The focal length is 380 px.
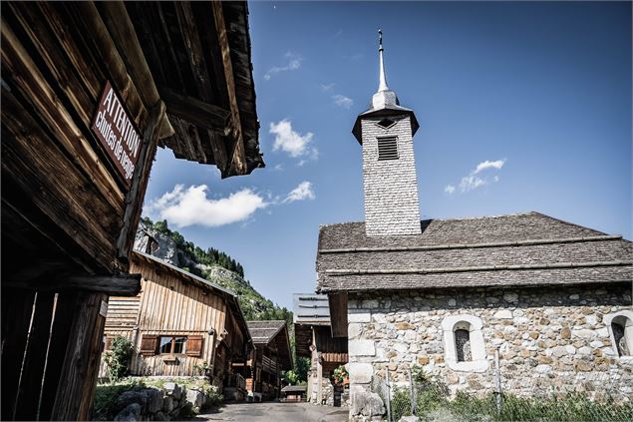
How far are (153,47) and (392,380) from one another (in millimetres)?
8410

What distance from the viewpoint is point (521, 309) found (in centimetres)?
922

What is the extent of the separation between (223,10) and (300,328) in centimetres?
1664

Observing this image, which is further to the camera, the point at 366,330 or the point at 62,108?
the point at 366,330

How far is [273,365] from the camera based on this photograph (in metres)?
30.7

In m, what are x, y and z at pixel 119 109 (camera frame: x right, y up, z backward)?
(-1.46, 0.75, -2.84)

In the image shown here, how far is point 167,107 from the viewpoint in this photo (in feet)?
11.6

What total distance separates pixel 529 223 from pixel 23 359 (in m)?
13.2

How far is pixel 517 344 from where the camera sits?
8.93 meters

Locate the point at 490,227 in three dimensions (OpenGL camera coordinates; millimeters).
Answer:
(5666, -550, -12469)

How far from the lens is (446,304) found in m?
9.46

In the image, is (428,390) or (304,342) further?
(304,342)

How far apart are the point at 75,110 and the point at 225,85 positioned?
111cm

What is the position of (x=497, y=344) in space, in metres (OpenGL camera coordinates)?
(4.25, -3.13, -8.99)

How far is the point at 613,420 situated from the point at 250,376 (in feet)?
68.5

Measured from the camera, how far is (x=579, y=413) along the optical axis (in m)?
7.24

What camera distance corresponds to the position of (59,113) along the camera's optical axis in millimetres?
2184

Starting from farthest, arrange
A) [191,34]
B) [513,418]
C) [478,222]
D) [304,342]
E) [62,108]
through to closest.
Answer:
1. [304,342]
2. [478,222]
3. [513,418]
4. [191,34]
5. [62,108]

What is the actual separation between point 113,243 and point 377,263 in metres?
8.57

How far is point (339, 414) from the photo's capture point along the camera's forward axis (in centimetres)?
1038

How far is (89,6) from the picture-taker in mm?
2352

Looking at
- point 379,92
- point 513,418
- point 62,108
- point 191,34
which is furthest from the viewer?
point 379,92
